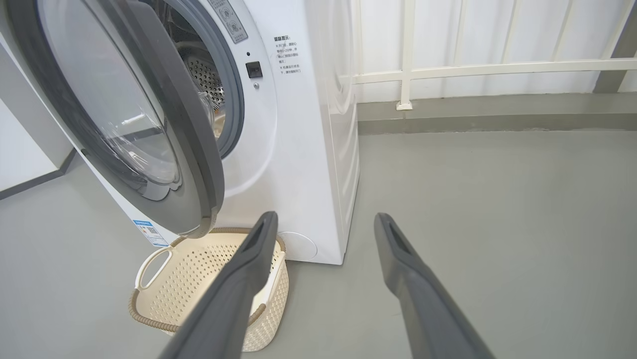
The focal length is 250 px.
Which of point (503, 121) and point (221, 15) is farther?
point (503, 121)

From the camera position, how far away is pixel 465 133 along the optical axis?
0.963 metres

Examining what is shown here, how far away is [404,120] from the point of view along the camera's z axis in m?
1.013

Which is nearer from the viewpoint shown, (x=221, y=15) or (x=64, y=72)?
(x=221, y=15)

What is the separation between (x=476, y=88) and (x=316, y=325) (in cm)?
116.0

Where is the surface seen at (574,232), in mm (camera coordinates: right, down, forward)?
(593, 125, 535)

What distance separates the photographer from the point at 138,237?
77.3cm

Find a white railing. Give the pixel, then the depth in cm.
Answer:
(408,70), 102.6 cm

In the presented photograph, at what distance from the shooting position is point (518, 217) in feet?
1.958

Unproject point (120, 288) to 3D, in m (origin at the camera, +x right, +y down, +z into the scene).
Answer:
(-0.514, 0.290, 0.621)

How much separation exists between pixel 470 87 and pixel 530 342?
3.373 ft

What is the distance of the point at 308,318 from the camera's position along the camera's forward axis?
1.596 ft

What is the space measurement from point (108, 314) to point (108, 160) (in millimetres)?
382

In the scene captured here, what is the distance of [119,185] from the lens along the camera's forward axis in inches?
19.25

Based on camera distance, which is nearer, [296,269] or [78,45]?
[78,45]

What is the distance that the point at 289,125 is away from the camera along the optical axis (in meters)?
0.378

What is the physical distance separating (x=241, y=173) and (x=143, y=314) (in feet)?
1.058

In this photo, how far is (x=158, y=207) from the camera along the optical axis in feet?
1.351
